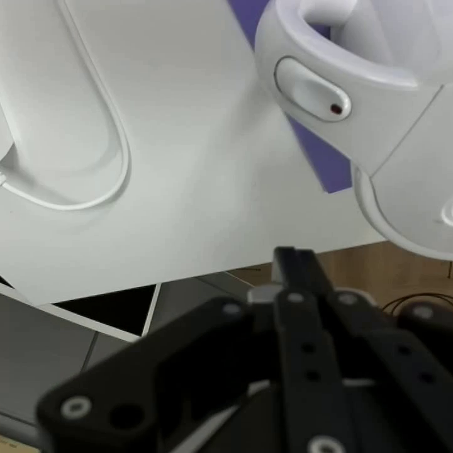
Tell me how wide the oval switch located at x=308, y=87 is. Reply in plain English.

About 1.5 cm, judging by the image.

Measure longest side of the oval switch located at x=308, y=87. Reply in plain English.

It's 3.9 cm long.

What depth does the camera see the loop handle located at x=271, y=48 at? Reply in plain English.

Somewhere near 21.3 cm.

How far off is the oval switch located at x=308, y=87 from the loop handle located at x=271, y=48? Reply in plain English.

That's roughly 2.8 cm.

